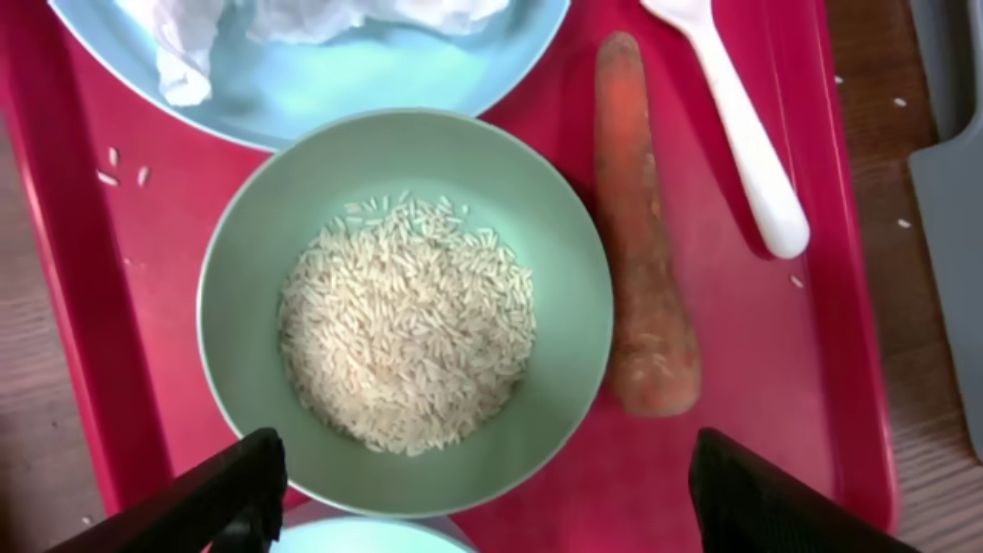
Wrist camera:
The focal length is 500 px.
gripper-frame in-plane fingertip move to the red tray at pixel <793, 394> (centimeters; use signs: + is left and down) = [-13.7, +7.3]
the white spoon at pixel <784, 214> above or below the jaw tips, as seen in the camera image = above
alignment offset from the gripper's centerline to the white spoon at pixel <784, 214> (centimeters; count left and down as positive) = [-12.4, -0.4]
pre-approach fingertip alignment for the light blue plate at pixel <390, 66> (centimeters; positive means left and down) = [+3.7, -6.1]
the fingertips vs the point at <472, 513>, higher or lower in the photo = higher
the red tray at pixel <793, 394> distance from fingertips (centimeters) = 18.9
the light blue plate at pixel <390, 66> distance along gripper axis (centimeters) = 12.9
